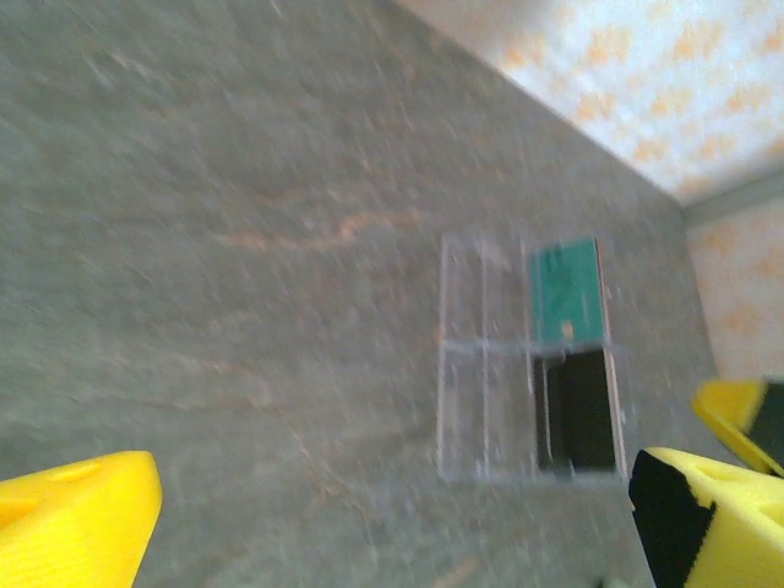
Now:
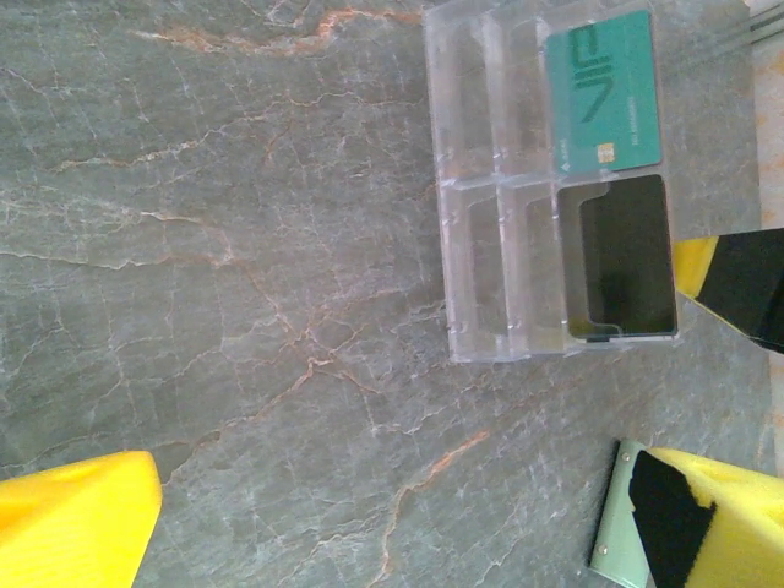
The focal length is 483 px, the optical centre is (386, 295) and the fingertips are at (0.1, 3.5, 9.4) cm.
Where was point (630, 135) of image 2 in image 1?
[583, 320]
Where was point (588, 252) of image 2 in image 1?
[552, 404]
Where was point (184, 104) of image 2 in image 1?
[243, 286]
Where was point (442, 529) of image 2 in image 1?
out of view
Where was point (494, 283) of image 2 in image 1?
[475, 422]
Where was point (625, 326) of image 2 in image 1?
[583, 463]
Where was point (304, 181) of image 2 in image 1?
[325, 342]
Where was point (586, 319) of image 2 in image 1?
[548, 455]
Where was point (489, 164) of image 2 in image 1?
[479, 333]
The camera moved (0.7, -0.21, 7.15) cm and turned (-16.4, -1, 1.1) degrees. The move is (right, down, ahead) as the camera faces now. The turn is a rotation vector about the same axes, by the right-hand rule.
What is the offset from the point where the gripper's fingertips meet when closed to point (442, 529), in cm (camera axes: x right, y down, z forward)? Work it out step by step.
Same point in image 1: out of view, so can't triangulate
Depth by eye ≈ 28.7 cm
Right of the camera = (x − centre x) × depth ÷ focal length = (442 − 386) × 28.7 ÷ 483 = 3.3 cm
Down from the camera = (y − centre y) × depth ÷ focal length = (529 − 295) × 28.7 ÷ 483 = 13.9 cm
Offset = (right, down, depth) − fingertips = (3.3, 13.9, 28.7) − (0.1, 3.5, 9.4) = (3.2, 10.4, 19.3) cm
Between the fingers? no
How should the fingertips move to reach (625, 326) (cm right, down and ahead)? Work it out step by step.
Same point in image 1: (583, 463)
Lens distortion: small
Corrected for the turn = (583, 463) rotated by (16.4, 1, -1.1) degrees = (584, 315)
Parallax in x = 584 − 625 = -41 px
Pixels from centre = 584 − 386 = 198 px
Depth = (focal length × move right − pixels from centre × move ahead) ÷ parallax = (483 × 0.7 − 198 × 7.15) ÷ (-41) = (338.1 − 1415.7) ÷ (-41) = -1077.6 ÷ (-41) = 26.3 cm
Right of the camera = (x − centre x) × depth ÷ focal length = (625 − 386) × 26.3 ÷ 483 = 13.0 cm
Down from the camera = (y − centre y) × depth ÷ focal length = (326 − 295) × 26.3 ÷ 483 = 1.7 cm
Offset = (right, down, depth) − fingertips = (13.0, 1.7, 26.3) − (0.1, 3.5, 9.4) = (12.9, -1.8, 16.9) cm
Between the fingers? no
